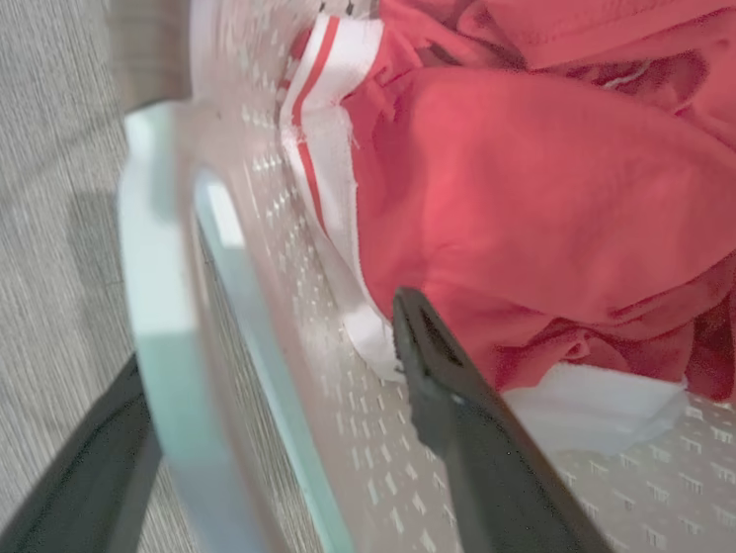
Q: Let me know the depth of the surface at [492, 259]. Give it in inches. Return JSON.
A: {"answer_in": 7.0}
Q: Let me know the depth of the surface at [66, 277]. Give it in inches. Return JSON.
A: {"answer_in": 9.1}
Q: Let me know the depth of the surface at [317, 218]. Give it in inches. Return JSON.
A: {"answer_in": 6.7}
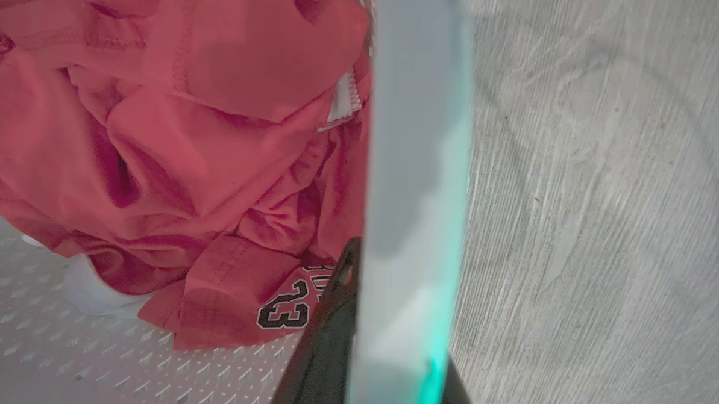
Q: Let me know the depth of the surface at [65, 283]. Give it in inches. Return JSON.
A: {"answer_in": 8.3}
Q: Let me know the depth of the surface at [562, 212]. Give it in inches. Return JSON.
A: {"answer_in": 8.2}
Q: Let me know the depth of the surface at [58, 318]. Give it in inches. Return JSON.
A: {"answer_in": 7.8}
